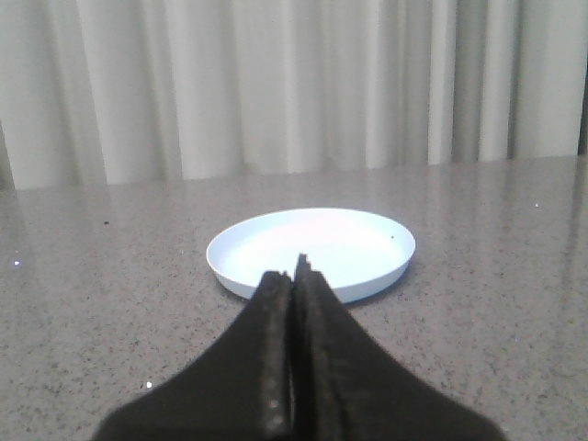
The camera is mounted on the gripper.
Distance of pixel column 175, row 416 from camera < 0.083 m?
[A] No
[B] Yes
B

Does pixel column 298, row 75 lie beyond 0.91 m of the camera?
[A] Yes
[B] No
B

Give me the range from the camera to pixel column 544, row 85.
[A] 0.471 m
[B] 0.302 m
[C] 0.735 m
C

